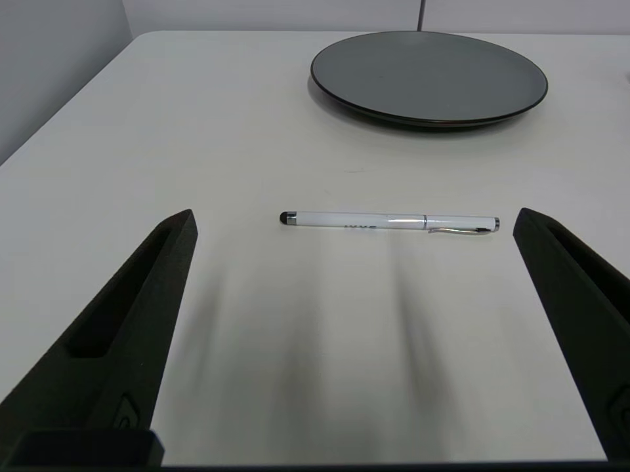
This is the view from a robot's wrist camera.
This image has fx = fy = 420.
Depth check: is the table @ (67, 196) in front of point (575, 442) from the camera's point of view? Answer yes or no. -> No.
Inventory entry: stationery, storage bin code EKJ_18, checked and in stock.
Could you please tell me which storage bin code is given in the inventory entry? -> The storage bin code is EKJ_18.
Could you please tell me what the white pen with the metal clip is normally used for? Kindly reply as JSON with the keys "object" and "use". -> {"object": "white pen", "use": "writing"}
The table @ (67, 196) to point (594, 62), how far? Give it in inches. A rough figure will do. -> 22
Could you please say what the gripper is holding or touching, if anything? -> Nothing at all
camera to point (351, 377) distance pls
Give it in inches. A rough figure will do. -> 8
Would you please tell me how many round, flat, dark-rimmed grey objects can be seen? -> Just one
